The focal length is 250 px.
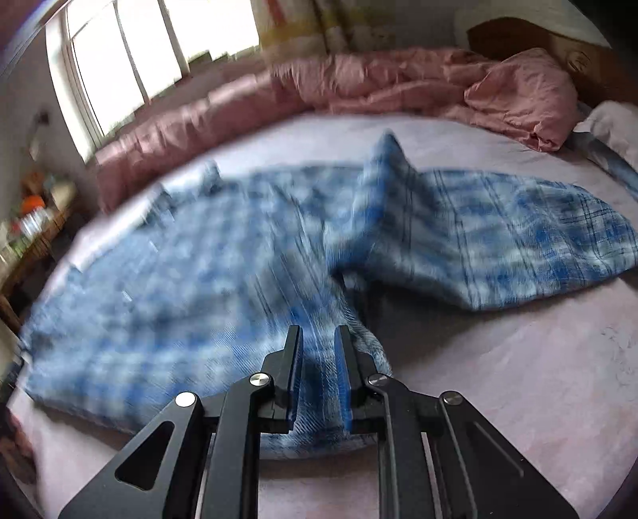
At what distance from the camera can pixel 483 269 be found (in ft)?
0.484

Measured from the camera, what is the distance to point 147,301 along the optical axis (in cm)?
23.2

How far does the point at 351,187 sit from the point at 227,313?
0.190 m

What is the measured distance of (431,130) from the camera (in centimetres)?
36.9

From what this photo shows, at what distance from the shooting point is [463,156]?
278 mm

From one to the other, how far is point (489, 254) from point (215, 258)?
0.858ft

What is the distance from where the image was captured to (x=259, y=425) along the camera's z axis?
0.063 meters

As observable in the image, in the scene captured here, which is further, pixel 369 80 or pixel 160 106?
pixel 160 106

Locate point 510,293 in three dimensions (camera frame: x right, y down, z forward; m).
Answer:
(0.128, 0.016, 0.125)

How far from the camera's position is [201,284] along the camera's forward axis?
22.8cm

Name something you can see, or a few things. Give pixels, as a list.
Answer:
- white pillow (614, 127)

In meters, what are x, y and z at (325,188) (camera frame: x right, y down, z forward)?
(0.008, -0.095, 0.276)

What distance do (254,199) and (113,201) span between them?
2.662 feet

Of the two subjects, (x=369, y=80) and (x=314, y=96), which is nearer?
(x=369, y=80)

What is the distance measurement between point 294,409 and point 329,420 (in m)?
0.036

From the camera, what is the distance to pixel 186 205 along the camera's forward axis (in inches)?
15.47

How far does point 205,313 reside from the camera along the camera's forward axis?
0.636 ft

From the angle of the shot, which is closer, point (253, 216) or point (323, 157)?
point (253, 216)
